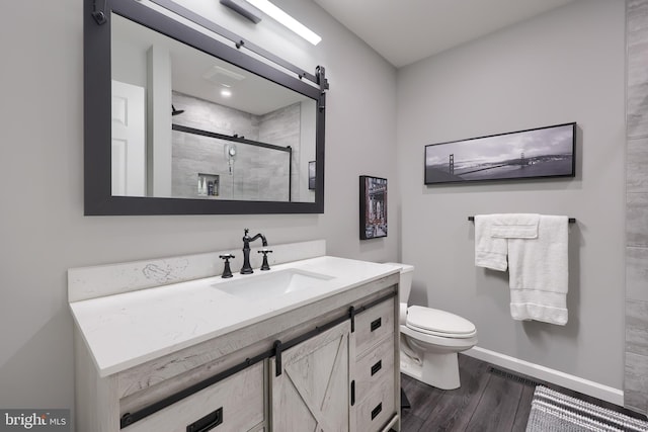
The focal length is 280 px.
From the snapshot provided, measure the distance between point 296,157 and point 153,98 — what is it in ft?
2.53

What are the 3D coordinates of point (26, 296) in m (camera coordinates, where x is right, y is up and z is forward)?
(-0.95, -0.26, 0.88)

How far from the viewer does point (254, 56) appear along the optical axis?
4.85ft

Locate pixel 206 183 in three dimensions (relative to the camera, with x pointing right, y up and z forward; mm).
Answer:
(-550, 151, 1291)

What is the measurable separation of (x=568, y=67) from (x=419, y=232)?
1522mm

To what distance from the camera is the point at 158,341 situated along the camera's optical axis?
655 mm

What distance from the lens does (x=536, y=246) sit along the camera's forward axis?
187 centimetres

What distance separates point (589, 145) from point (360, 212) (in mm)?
1530

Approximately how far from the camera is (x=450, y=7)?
1.85 m

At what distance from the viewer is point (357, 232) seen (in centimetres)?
221

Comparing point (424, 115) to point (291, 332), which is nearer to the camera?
point (291, 332)

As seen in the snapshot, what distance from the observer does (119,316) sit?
0.82 meters

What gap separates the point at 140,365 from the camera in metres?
0.60

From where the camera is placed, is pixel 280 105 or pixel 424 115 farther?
pixel 424 115

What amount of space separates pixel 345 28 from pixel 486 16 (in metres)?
0.99

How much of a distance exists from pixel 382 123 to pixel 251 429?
2.30 meters

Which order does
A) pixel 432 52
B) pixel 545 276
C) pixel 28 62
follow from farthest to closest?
pixel 432 52
pixel 545 276
pixel 28 62

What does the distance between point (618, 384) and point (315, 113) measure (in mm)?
2521

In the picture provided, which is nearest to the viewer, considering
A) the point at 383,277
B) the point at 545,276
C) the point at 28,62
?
the point at 28,62

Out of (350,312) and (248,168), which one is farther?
(248,168)

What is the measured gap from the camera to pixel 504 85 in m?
2.08

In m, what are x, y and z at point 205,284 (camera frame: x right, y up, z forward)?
(-0.51, -0.29, 1.18)

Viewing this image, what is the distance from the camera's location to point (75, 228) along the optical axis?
3.17 feet
